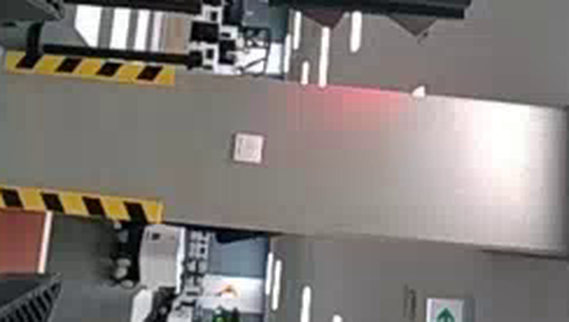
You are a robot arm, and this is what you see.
<question>Which is closer to where the photo was taken from, pixel (110, 199) or pixel (378, 38)?</question>
<answer>Pixel (110, 199)</answer>
<question>what depth is pixel (197, 199) at</question>
<answer>2.24 m</answer>
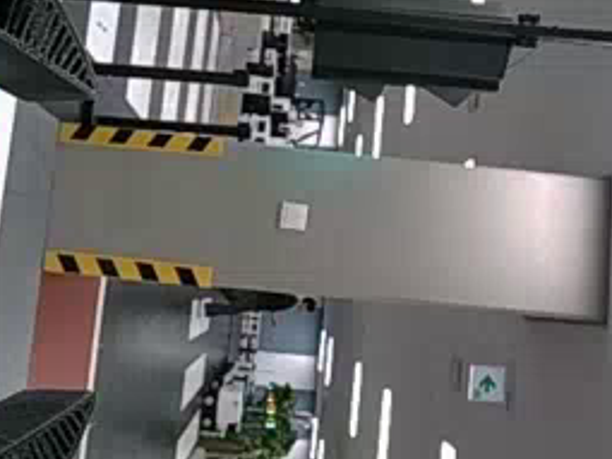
<question>Which is closer to where the photo was taken from, pixel (147, 361) or pixel (579, 378)?</question>
<answer>Pixel (579, 378)</answer>
<question>what depth is pixel (334, 267) at</question>
<answer>2.45 m</answer>
